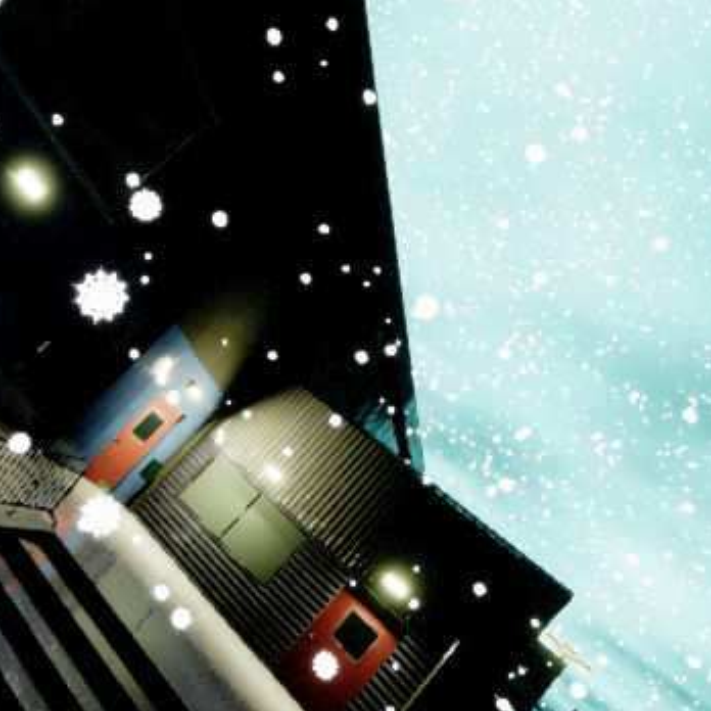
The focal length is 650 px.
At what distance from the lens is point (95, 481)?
13810 millimetres

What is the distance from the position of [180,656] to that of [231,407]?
806 cm

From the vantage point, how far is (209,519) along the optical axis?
1499 centimetres

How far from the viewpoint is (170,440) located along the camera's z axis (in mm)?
15083

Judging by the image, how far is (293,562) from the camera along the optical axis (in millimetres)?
14243

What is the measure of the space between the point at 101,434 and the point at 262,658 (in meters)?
5.62

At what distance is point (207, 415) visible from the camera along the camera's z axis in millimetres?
15755

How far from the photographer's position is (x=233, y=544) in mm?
14672

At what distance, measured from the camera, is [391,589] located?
13.7 m

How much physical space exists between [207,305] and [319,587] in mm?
6332

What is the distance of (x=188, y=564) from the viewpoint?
14.4 meters

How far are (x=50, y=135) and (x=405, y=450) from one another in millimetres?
22594

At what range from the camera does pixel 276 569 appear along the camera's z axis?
47.0ft

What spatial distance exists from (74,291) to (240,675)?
693 cm

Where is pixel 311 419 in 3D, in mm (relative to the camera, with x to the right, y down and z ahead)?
(-1124, 1532, 15734)

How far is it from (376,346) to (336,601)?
30.5 ft

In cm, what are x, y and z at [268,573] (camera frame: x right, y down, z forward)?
(-195, 472, 1431)

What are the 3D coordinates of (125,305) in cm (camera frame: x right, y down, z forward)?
(-436, -94, 1180)
